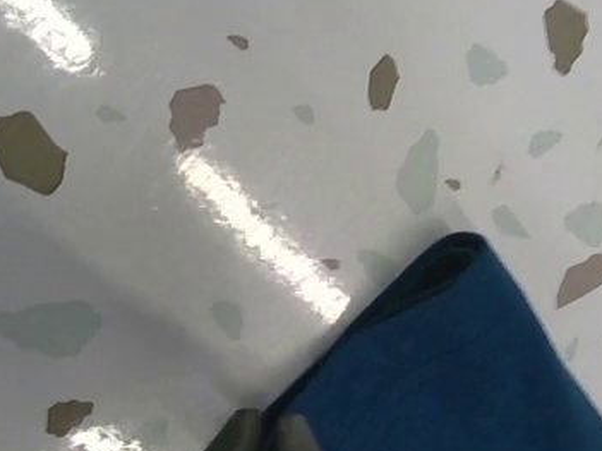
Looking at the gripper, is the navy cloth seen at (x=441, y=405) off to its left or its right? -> right
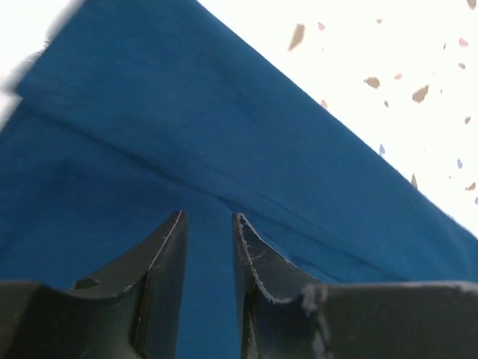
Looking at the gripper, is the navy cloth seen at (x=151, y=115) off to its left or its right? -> left
